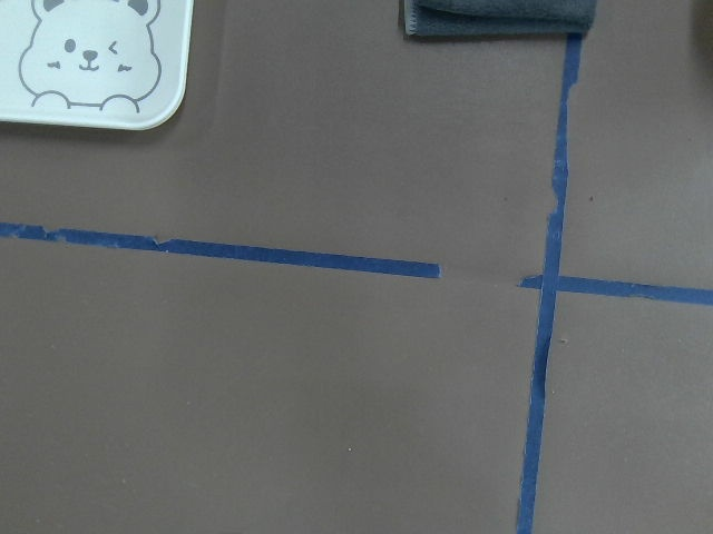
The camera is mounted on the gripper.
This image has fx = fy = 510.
Operator: Say the depth of pixel <641, 461>. (Unit: inches)
Robot: 13.1 in.
Operator: Measure how far pixel <254, 156> and pixel <507, 507> are from each other. (Unit: inches)
Robot: 11.4 in.
Operator: How far from the camera would you say pixel <613, 508> is, in inches?
Robot: 13.2 in.
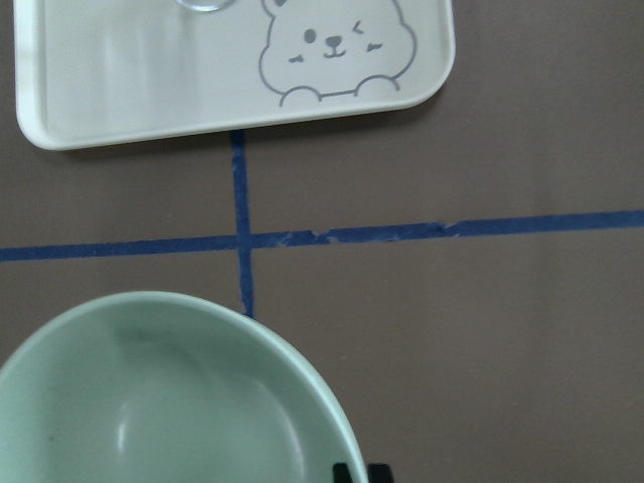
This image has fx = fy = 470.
Operator: Say the depth of pixel <339, 452>. (Unit: inches)
Robot: 7.0 in.
Operator: Measure how far pixel <521, 417> and pixel <583, 354> are from each other. (Unit: inches)
Robot: 2.0 in.
Operator: How far from the camera would you say pixel <499, 156> is, in inches?
Robot: 11.1 in.
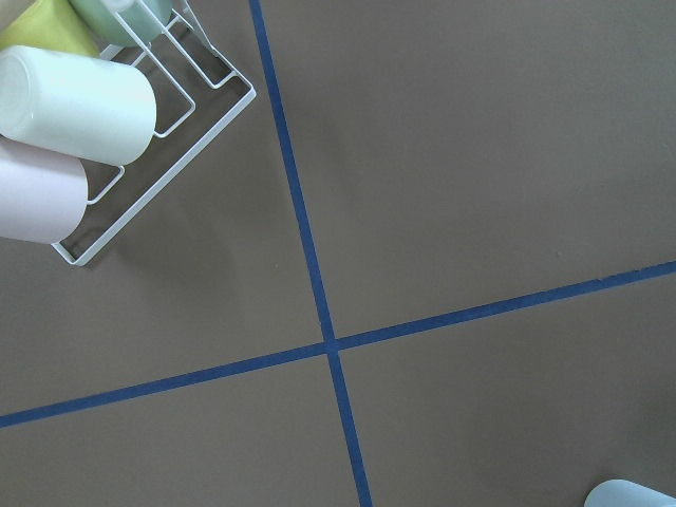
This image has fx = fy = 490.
Operator: Say the depth of pixel <63, 302>. (Unit: inches)
Robot: 17.3 in.
Operator: Measure how far pixel <524, 192> and pixel <63, 302> are from each other. (Unit: inches)
Robot: 16.5 in.
Operator: How far from the camera would you say pixel <627, 491> is, in inches?
Robot: 14.1 in.
